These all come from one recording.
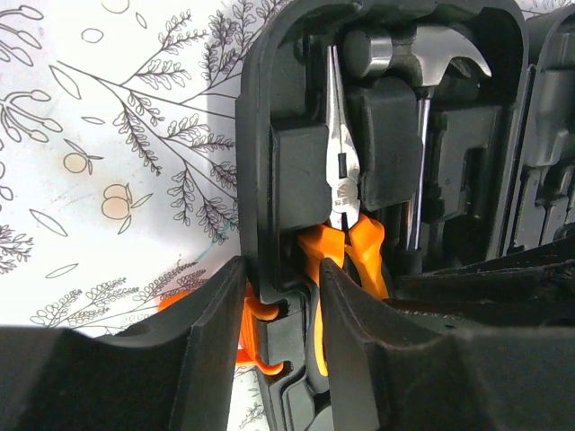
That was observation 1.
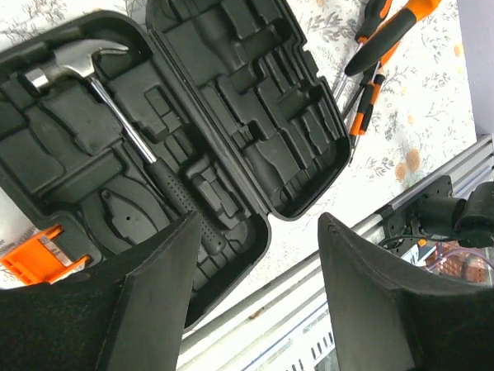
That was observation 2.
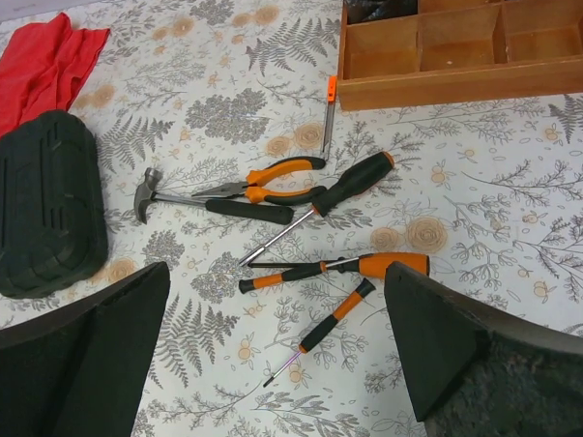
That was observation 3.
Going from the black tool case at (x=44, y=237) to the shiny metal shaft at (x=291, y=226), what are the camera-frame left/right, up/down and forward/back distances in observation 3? 28.5 centimetres to the right, 1.3 centimetres up, 1.8 centimetres back
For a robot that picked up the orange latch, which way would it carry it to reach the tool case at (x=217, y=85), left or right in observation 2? Right
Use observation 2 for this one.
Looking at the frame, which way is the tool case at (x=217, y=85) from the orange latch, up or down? Up
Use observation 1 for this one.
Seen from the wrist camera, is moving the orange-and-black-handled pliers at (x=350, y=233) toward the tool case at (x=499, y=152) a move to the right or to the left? Right
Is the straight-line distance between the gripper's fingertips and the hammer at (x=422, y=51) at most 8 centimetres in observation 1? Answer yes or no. No
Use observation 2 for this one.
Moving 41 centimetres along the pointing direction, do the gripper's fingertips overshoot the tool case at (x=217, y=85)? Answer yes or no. Yes
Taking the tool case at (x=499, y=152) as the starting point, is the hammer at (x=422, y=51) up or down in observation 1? Up
